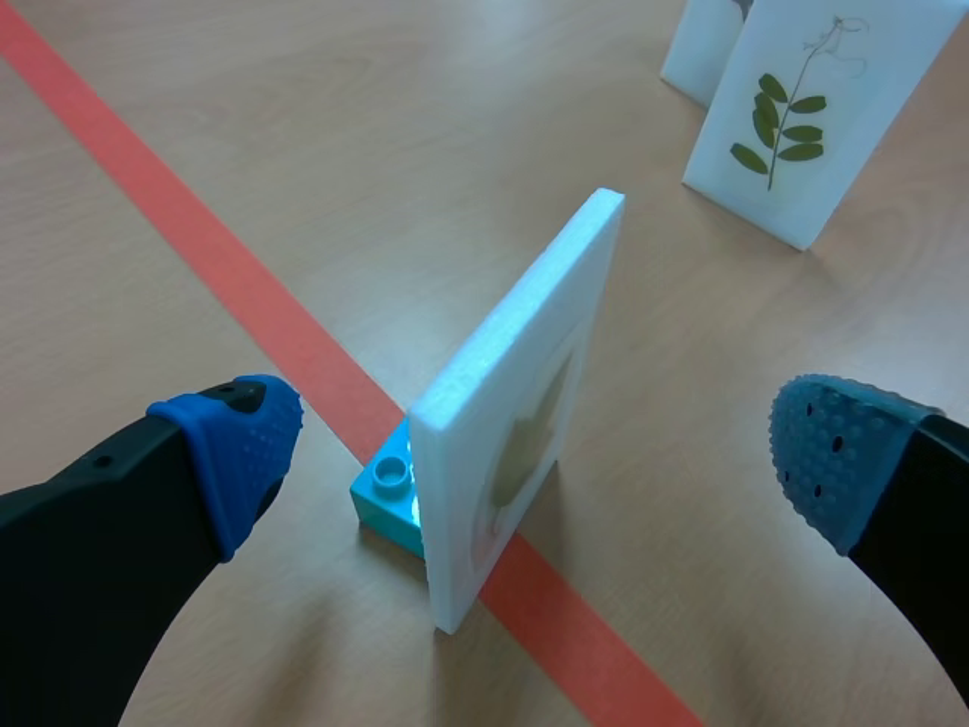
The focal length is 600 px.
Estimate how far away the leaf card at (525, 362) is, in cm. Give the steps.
Real size ≈ 6.9 cm
Endpoints: (422, 539), (623, 197)
Size in pixels = sqrt((623 - 422)^2 + (539 - 197)^2) = 397 px
Depth = focal length * real size / size in pixels = 600 * 6.9 / 397 = 10.4 cm
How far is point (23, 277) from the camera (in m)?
0.190
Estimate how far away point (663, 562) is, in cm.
15.9
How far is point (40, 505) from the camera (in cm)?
6.2
